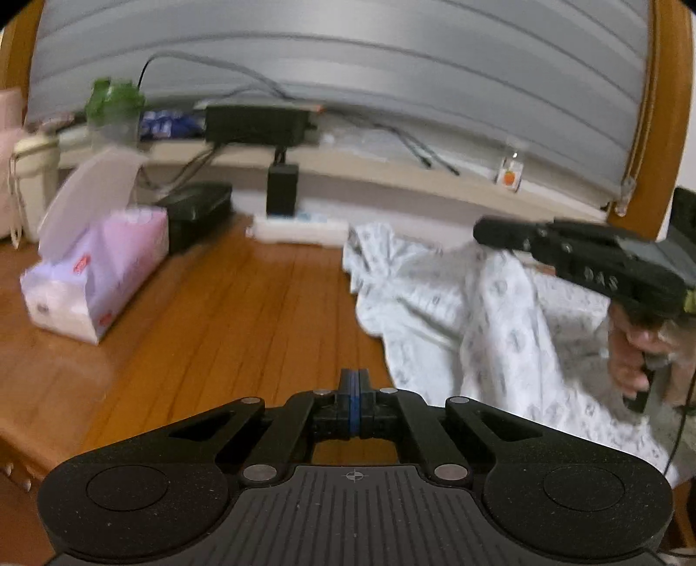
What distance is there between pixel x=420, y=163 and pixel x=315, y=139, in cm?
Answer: 18.4 cm
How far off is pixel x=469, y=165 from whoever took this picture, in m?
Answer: 0.525 m
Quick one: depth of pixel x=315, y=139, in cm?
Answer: 49.9 cm
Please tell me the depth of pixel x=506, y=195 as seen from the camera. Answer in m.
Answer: 0.432 m
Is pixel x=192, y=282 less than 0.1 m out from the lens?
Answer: No
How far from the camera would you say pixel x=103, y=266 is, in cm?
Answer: 21.0 cm
